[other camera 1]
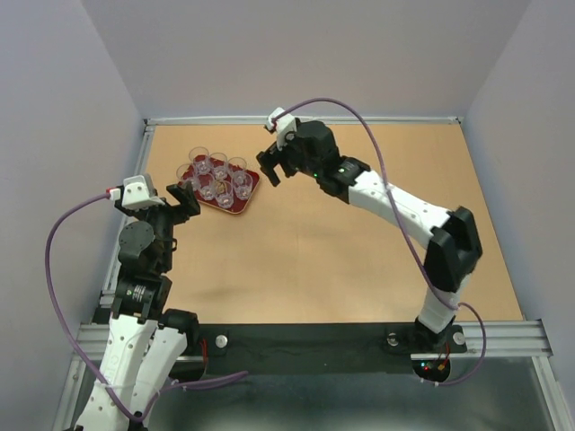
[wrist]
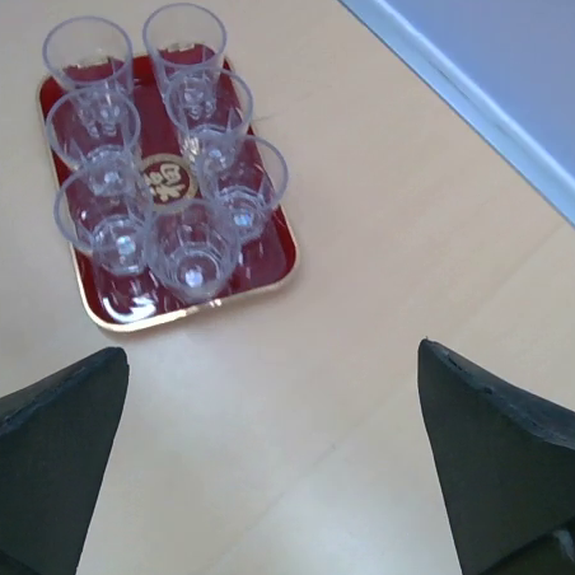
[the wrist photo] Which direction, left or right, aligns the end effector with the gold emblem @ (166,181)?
left
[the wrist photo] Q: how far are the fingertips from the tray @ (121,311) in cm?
25.3 cm
